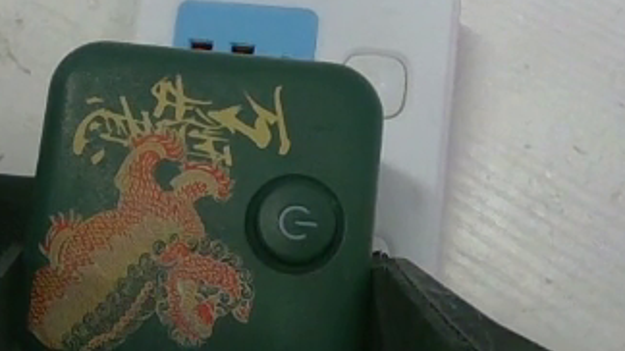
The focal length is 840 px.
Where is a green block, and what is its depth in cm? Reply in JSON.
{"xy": [199, 236], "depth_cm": 13.1}
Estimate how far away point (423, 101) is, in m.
0.188
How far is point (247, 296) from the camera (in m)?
0.130
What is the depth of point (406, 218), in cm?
18.6
